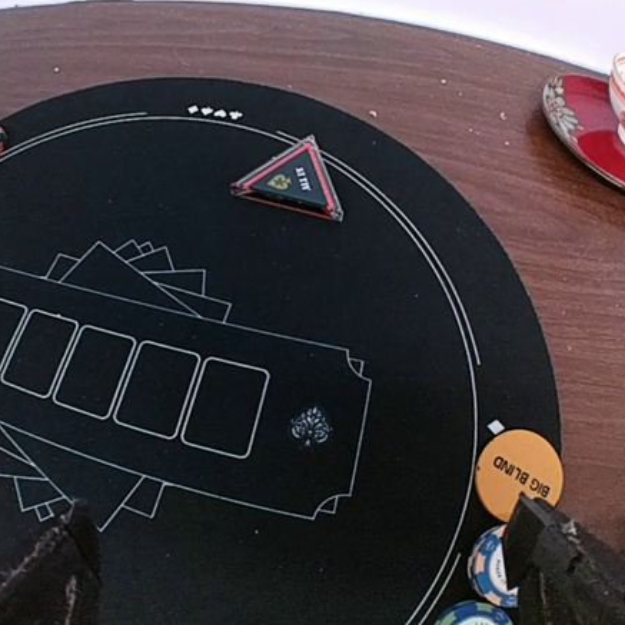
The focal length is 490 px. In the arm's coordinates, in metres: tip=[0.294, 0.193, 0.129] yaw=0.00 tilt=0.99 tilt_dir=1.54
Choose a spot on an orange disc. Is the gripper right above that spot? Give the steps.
Orange disc: at (518, 464)
Spot straight below the gripper: (295, 549)
Offset right in the picture ≈ 0.110 m
Offset up in the picture ≈ 0.033 m
Picture right, in the arm's axes = (cos(yaw), sin(yaw)) = (cos(0.00), sin(0.00)) = (1.000, 0.000)
Picture up, in the arm's axes = (-sin(yaw), cos(yaw)) = (0.000, 1.000)
Move = offset right × picture right + offset up × picture up = 0.110 × (1.000, 0.000) + 0.033 × (0.000, 1.000) = (0.110, 0.033) m
Goal = tip + move = (0.294, 0.193) + (0.110, 0.033) = (0.404, 0.226) m
Length of the move = √(0.110² + 0.033²) = 0.115 m
Lined up (within 0.02 m)? 0.115 ≥ 0.02, so no
